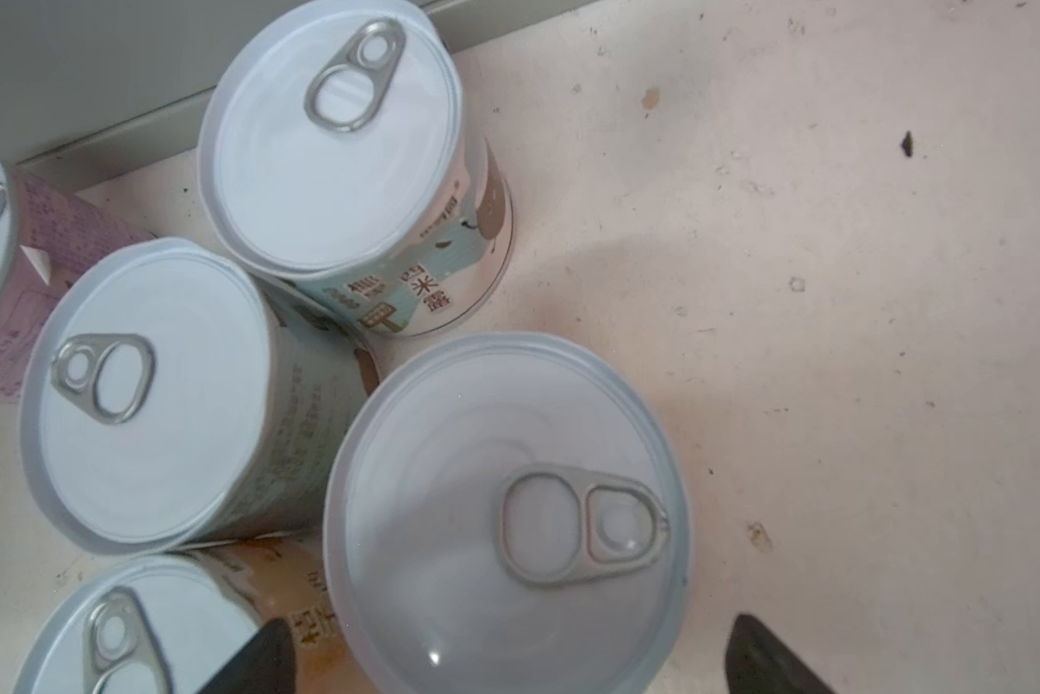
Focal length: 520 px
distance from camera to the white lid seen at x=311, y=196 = 133 millimetres
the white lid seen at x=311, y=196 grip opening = 74 millimetres
